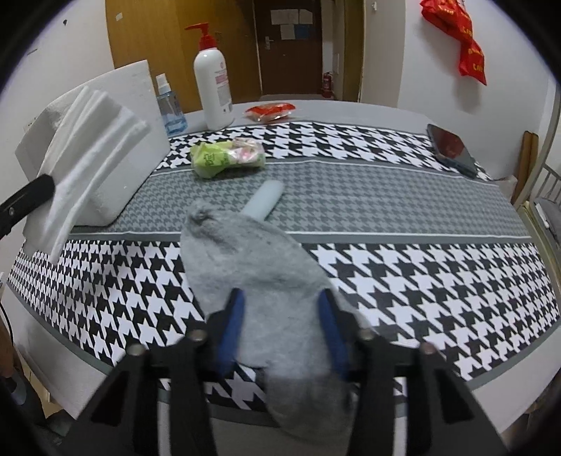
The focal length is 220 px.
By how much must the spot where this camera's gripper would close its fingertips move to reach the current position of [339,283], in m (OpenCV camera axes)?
(0.037, -0.007, 0.007)

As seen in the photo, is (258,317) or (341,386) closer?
(341,386)

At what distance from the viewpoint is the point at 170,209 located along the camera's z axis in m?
0.198

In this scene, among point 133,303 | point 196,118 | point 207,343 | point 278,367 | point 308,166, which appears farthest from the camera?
point 196,118

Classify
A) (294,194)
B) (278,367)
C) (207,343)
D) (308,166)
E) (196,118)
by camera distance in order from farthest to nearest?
(196,118), (308,166), (294,194), (278,367), (207,343)

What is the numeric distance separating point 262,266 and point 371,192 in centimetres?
13.2

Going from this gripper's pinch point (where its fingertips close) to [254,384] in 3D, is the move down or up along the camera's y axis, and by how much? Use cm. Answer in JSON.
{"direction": "down", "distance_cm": 4.5}

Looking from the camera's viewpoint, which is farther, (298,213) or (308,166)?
(308,166)

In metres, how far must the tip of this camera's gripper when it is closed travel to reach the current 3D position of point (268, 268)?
0.021

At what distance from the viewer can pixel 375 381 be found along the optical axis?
0.167ft

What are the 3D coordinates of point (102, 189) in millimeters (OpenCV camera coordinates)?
(-192, -53, 167)

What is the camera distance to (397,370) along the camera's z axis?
0.197 ft

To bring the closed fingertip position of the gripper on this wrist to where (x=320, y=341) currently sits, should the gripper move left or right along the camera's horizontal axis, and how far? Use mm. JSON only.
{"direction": "right", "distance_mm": 20}

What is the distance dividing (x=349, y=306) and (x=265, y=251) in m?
0.064

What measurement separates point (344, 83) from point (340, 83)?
0.800 ft

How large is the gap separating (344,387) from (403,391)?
0.131 feet

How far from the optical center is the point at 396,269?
139 millimetres

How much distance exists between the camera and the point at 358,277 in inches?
5.46

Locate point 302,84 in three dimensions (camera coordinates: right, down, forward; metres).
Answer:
(0.370, -2.627, 2.972)

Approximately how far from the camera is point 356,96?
2.118 metres

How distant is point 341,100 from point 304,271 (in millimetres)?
2969

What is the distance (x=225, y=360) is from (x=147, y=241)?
0.497 feet

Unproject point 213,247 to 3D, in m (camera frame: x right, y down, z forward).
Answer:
(-0.046, 0.006, 0.143)

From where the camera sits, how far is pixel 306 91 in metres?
3.058

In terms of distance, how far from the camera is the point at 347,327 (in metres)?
0.084

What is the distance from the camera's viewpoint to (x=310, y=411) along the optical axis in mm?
82

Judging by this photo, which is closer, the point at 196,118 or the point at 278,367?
the point at 278,367
